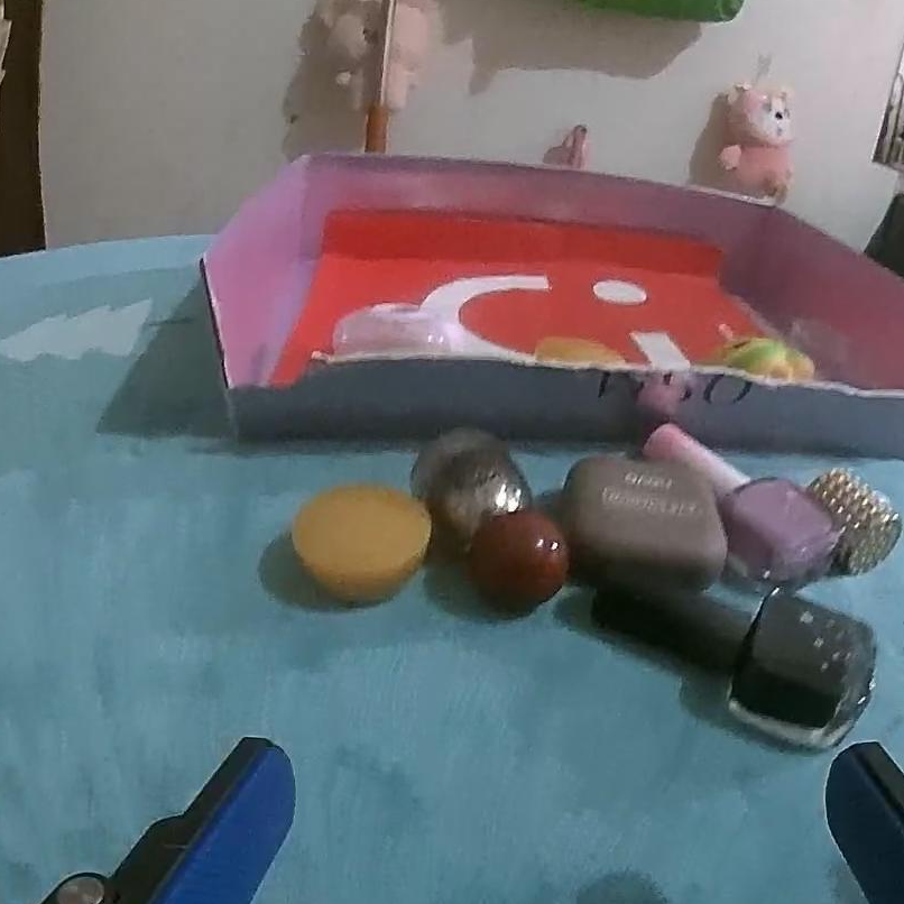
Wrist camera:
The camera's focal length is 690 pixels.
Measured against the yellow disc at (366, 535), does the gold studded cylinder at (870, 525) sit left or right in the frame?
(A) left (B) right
(B)
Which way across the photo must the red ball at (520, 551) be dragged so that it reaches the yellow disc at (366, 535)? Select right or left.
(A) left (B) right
(A)
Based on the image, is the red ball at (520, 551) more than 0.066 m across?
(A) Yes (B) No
(B)
